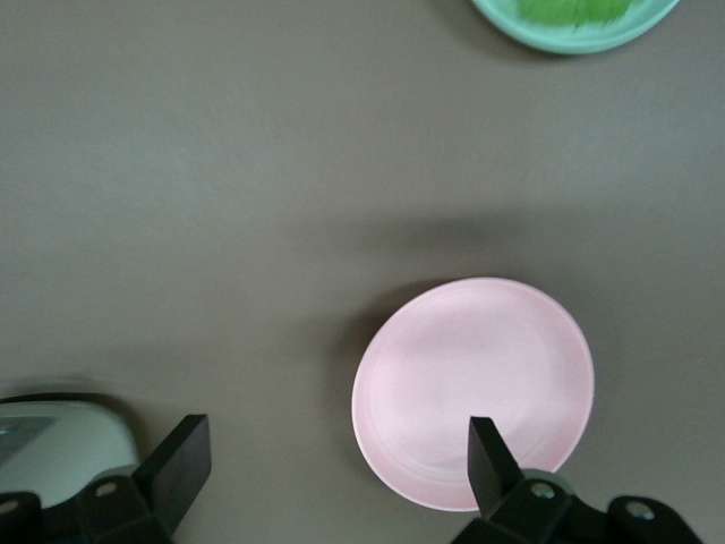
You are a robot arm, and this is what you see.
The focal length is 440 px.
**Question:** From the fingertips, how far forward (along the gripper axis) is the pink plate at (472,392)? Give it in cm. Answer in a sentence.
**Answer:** Moving straight along its axis, the tool tip reaches the level of the pink plate at (472,392) after 20.2 centimeters.

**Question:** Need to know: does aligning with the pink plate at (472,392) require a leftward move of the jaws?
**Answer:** no

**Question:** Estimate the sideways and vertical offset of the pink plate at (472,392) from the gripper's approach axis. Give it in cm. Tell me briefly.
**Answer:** Shift 10.0 centimeters right and 5.3 centimeters down.

